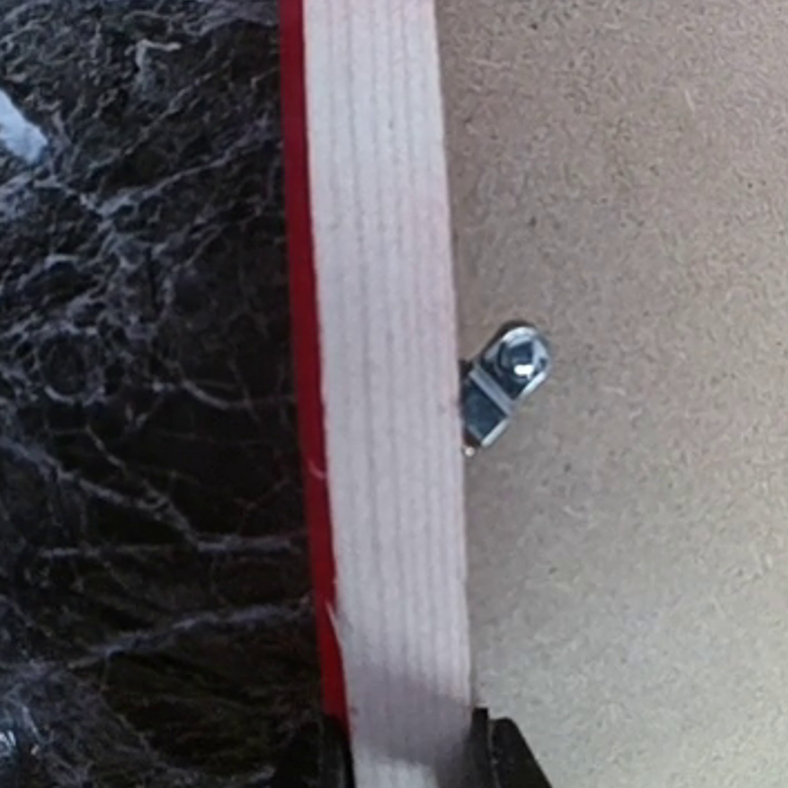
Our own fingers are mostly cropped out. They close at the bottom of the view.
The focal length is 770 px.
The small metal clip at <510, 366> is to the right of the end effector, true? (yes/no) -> yes
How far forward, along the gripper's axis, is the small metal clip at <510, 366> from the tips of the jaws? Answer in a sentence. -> The axial distance from the jaws to the small metal clip at <510, 366> is 2.3 cm.
